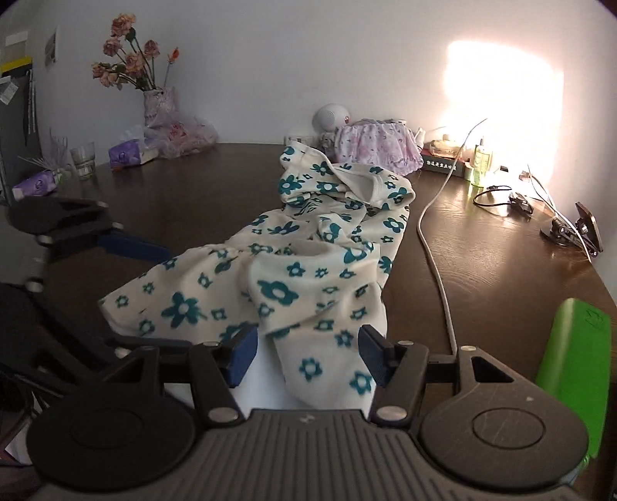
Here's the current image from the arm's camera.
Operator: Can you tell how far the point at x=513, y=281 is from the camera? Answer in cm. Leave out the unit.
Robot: 28.3
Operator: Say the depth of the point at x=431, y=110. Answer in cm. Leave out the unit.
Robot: 65.8
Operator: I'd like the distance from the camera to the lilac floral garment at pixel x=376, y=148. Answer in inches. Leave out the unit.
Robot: 21.0
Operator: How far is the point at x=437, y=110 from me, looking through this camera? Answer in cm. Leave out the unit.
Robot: 65.0
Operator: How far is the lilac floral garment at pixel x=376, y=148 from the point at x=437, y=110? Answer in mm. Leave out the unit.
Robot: 307
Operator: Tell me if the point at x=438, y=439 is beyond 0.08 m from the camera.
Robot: no
